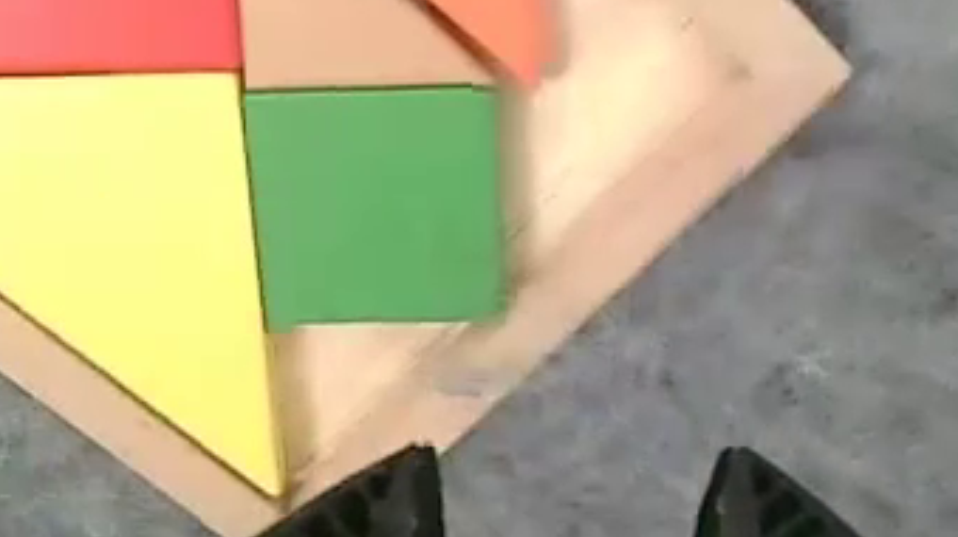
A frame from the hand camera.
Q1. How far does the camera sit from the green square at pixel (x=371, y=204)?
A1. 18.4 centimeters

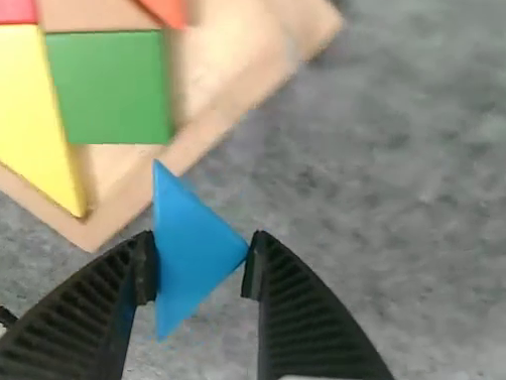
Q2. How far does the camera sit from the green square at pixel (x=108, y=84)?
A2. 13.9 centimeters

